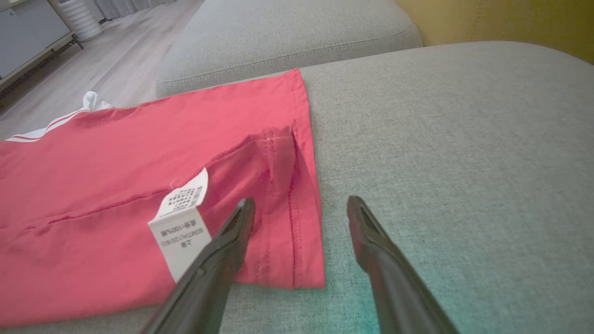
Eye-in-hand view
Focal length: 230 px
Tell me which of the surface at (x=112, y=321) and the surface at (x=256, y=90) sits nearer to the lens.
The surface at (x=112, y=321)
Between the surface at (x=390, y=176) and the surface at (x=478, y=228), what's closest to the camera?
The surface at (x=478, y=228)
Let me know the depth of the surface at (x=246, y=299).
12 cm
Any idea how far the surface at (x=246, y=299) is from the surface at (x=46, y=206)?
19 cm
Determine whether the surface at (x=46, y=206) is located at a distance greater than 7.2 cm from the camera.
Yes
